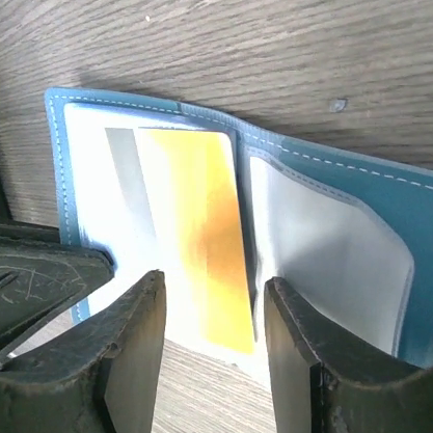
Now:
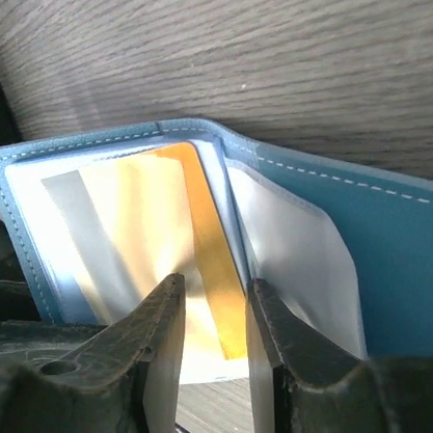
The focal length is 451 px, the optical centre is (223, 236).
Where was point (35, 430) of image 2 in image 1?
on the gripper
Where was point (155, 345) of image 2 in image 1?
on the gripper
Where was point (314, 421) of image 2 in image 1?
on the gripper
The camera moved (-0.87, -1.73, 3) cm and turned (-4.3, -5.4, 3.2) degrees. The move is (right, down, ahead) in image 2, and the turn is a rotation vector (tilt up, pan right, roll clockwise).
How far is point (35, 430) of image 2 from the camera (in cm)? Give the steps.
Match in image 1: it moves with the camera, so can't triangulate
Depth ≈ 4.0 cm
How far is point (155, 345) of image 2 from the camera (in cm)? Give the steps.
Match in image 1: it moves with the camera, so can't triangulate
Depth ≈ 8.8 cm
